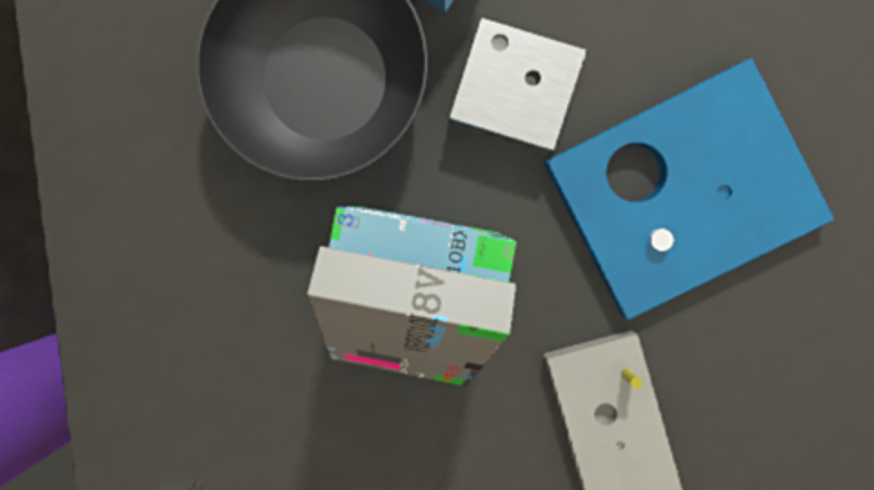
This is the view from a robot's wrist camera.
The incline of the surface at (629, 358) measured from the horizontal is 0°.
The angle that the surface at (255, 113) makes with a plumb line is 50°.
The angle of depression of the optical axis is 86°.
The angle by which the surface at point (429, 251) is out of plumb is 90°.
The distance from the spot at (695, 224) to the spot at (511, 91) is 5in.
